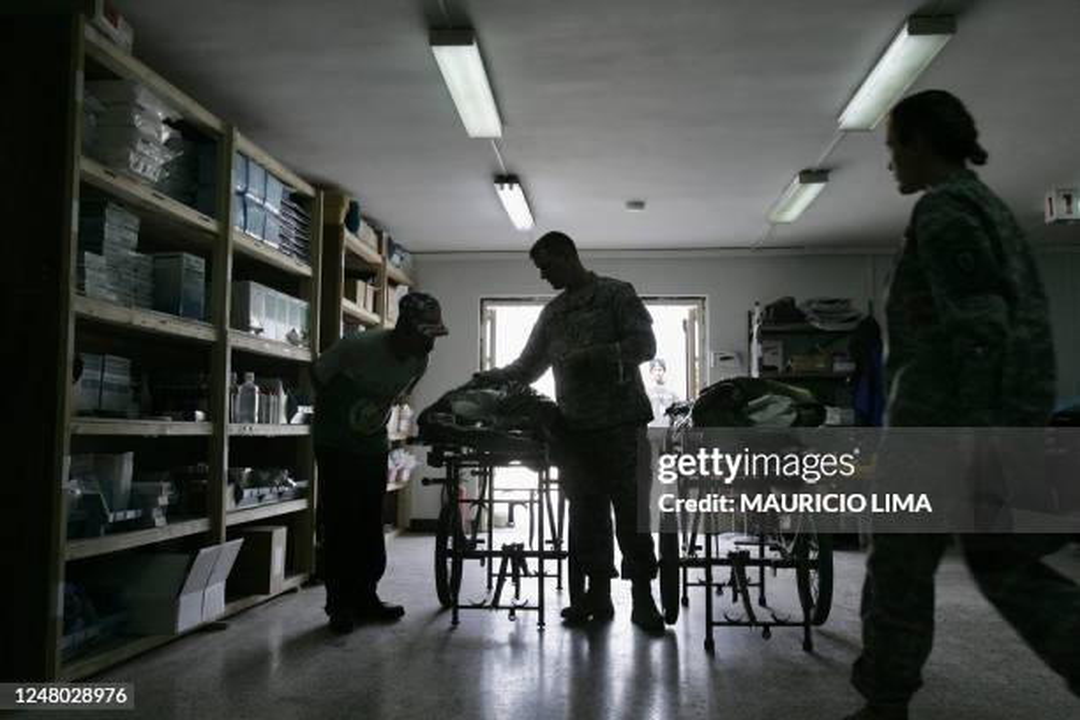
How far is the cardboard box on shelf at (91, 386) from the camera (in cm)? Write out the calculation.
Opposite edges: (92, 353), (85, 413)
Real size ≈ 23.8 cm
Apparent size = √((92 - 85)² + (413 - 353)²) = 60 px
Focal length ≈ 770 px
Depth = focal length · real size / apparent size = 770 · 23.8 / 60 = 305.4 cm
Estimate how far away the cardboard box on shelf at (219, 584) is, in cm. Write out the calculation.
Opposite edges: (231, 540), (208, 623)
Real size ≈ 39.8 cm
Apparent size = √((231 - 208)² + (623 - 540)²) = 86 px
Depth = focal length · real size / apparent size = 770 · 39.8 / 86 = 356.3 cm
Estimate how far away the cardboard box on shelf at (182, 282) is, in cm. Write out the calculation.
Opposite edges: (179, 251), (180, 316)
Real size ≈ 29.5 cm
Apparent size = √((180 - 179)² + (316 - 251)²) = 65 px
Depth = focal length · real size / apparent size = 770 · 29.5 / 65 = 349.5 cm
